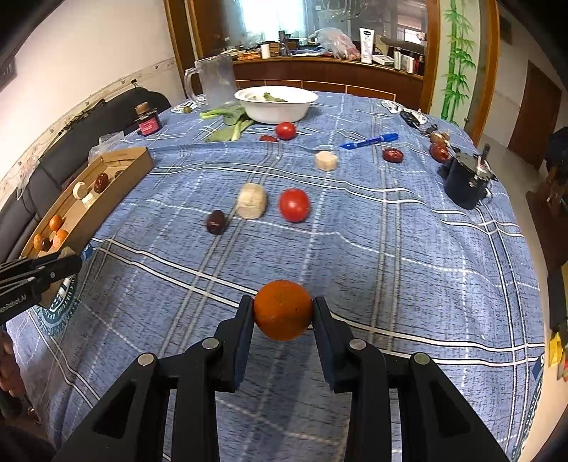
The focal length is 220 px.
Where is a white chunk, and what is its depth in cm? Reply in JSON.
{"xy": [252, 201], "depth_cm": 20.2}
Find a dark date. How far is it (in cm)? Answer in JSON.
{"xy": [216, 222], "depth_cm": 20.0}
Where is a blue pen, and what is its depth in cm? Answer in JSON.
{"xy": [369, 140], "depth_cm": 29.2}
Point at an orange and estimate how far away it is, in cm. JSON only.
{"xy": [283, 309], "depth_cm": 10.5}
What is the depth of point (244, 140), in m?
0.326
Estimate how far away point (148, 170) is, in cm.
30.3
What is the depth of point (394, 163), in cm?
26.4
